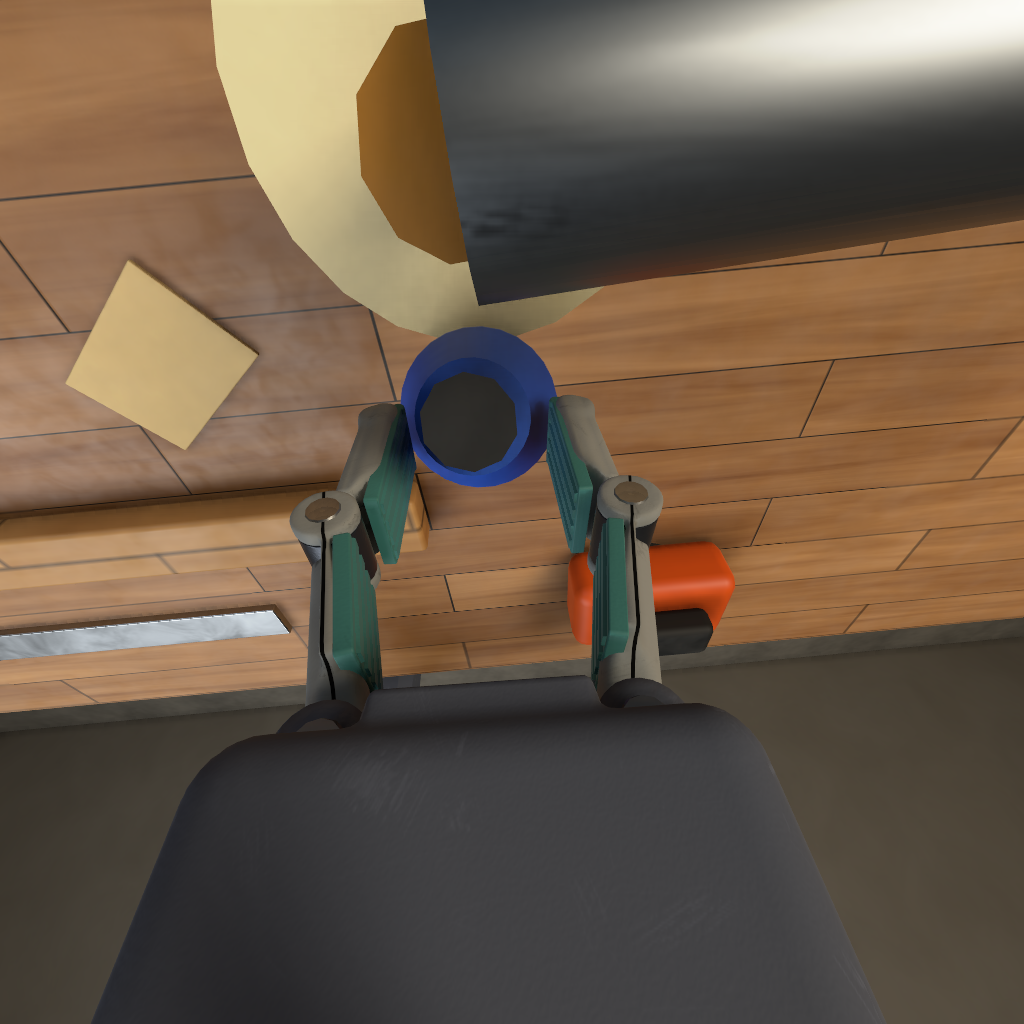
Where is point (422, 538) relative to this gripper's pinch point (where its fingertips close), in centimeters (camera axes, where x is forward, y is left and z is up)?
(31.5, 8.1, -4.3)

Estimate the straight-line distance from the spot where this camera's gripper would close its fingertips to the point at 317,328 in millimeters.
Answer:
274

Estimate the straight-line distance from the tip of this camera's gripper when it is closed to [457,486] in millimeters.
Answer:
322

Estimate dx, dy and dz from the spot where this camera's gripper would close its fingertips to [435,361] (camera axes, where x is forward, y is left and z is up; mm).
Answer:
(5, 15, 31)

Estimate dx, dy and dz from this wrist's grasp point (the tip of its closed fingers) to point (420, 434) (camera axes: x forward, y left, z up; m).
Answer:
(-0.027, 0.013, 0.003)

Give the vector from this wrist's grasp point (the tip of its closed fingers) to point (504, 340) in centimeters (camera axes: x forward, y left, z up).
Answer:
(1.1, -0.7, 4.0)

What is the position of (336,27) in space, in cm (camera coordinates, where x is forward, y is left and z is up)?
(11.3, 4.5, 12.3)

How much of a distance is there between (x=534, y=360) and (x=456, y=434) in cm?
7.1

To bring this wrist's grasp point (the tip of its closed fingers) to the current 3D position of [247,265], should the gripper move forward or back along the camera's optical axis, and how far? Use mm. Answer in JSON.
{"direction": "forward", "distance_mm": 171}

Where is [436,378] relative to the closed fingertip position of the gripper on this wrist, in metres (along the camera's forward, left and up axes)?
(-0.030, 0.008, 0.015)

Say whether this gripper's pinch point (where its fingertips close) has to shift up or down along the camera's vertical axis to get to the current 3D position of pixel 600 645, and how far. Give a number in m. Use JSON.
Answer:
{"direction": "down", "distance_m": 0.042}

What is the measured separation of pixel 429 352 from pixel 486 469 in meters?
0.059

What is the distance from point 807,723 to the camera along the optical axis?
2.296 m

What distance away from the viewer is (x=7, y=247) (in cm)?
29.1

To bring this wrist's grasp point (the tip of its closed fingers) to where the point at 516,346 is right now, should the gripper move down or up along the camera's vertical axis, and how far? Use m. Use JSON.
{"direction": "up", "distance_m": 0.038}

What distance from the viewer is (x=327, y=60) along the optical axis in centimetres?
11.7

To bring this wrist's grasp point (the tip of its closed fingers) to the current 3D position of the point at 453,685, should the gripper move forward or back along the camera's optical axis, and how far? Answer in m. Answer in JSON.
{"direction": "back", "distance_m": 0.072}

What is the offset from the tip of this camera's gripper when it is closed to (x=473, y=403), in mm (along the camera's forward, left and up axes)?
(-46, -2, 5)

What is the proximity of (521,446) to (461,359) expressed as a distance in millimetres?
25

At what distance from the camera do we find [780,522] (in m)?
0.522
